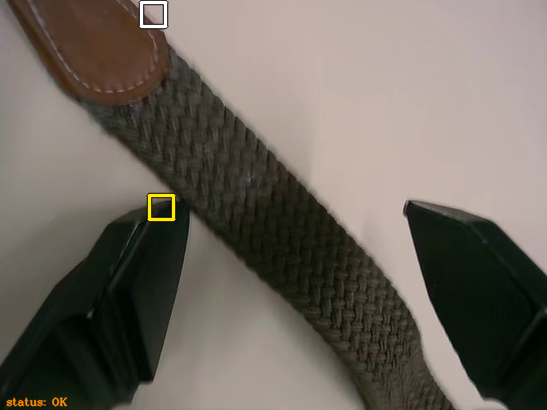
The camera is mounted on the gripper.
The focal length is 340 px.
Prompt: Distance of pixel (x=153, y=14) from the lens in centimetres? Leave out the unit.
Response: 9.8

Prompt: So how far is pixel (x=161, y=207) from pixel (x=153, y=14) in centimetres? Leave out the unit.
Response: 6.0

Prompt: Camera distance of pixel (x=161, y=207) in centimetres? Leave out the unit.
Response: 8.0

